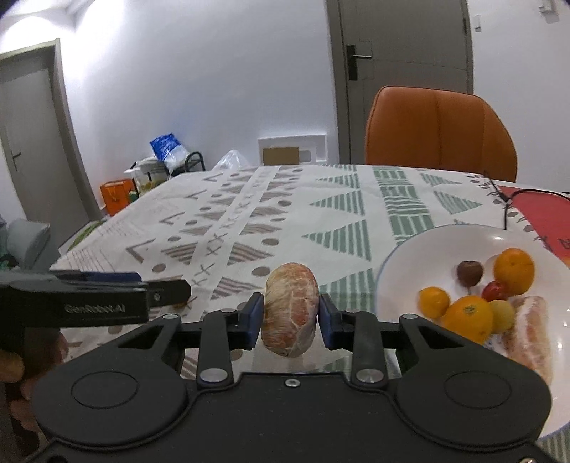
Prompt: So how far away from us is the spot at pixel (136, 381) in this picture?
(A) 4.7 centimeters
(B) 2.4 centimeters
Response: (A)

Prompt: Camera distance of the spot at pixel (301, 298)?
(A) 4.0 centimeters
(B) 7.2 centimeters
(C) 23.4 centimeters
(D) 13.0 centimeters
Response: (D)

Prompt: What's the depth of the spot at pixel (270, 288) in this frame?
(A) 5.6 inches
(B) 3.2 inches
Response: (A)

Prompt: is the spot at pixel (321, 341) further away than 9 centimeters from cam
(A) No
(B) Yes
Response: (B)

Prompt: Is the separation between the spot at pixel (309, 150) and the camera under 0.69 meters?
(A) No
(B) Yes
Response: (A)

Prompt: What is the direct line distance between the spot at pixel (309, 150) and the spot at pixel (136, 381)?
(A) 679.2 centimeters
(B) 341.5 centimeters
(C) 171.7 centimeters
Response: (C)

